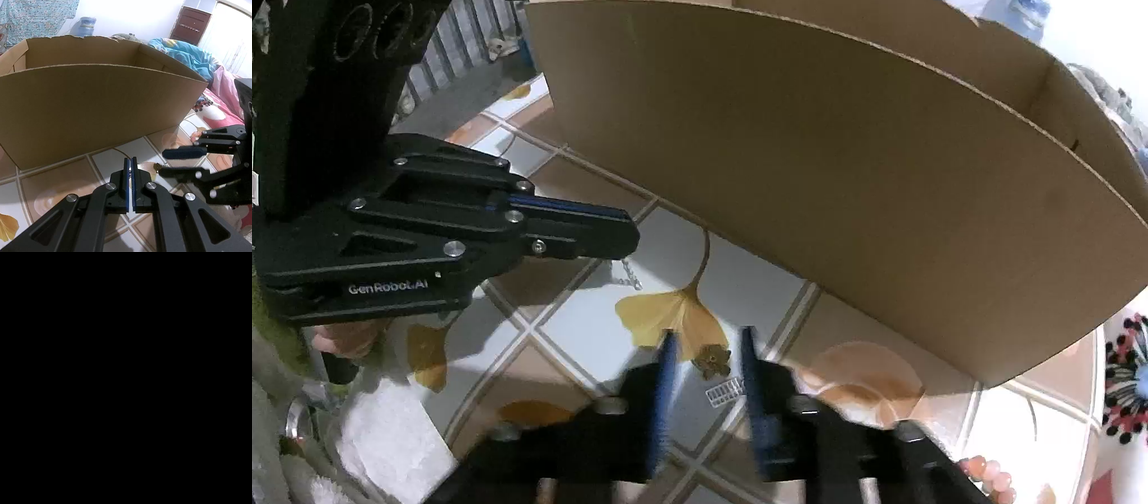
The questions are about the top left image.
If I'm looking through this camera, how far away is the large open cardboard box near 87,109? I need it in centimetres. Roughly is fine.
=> 10 cm
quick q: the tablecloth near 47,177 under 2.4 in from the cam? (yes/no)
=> no
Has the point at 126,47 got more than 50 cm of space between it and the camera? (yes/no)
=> no
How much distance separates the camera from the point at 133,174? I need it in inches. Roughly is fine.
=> 4 in
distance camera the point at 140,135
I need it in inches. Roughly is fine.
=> 7 in
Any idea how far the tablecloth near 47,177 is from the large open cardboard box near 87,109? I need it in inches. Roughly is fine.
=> 4 in
